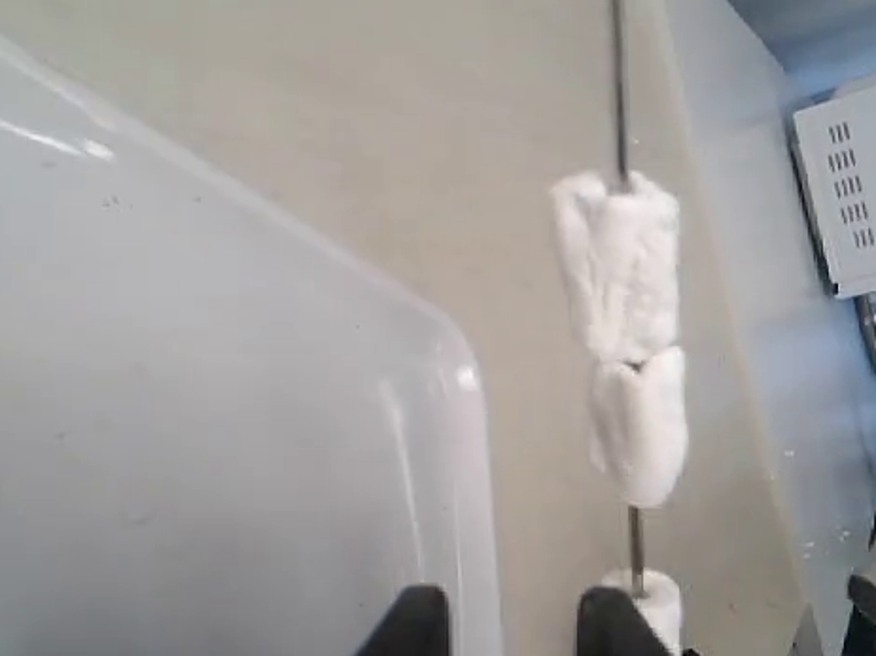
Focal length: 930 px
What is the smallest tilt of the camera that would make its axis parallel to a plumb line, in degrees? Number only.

61

